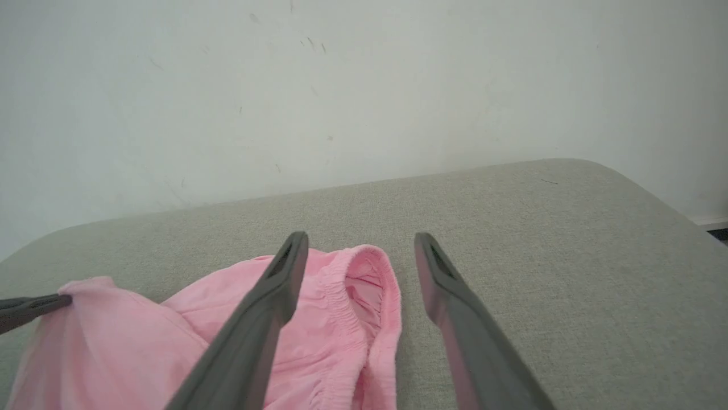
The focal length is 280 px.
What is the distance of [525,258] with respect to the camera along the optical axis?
264 millimetres

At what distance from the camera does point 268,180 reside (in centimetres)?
61.0

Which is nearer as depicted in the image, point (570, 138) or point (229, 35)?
point (229, 35)

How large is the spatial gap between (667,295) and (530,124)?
0.383 meters

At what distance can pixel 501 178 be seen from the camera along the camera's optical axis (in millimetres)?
406

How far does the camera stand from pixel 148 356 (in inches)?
8.00

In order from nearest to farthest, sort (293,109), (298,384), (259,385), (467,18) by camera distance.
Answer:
(259,385)
(298,384)
(467,18)
(293,109)

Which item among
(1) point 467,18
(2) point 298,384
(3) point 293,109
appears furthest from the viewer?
(3) point 293,109

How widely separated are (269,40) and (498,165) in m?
0.423

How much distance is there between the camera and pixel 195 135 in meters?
0.555

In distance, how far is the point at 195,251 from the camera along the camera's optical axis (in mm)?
353

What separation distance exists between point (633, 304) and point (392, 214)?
0.238 m

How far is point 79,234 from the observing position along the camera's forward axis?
1.596ft

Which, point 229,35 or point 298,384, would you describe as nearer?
point 298,384

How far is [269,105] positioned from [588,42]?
54.9 cm

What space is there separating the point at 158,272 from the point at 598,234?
1.606 feet

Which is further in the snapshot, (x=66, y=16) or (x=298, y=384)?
(x=66, y=16)

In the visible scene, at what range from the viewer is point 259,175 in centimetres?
60.4

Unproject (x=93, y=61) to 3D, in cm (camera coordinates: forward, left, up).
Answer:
(47.4, 48.1, 25.8)

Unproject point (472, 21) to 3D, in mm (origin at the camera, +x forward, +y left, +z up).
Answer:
(423, -169, 284)

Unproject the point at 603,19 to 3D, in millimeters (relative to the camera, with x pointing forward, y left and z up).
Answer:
(411, -375, 289)

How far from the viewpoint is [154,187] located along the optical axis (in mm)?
635

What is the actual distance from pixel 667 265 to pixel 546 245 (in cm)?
9.8
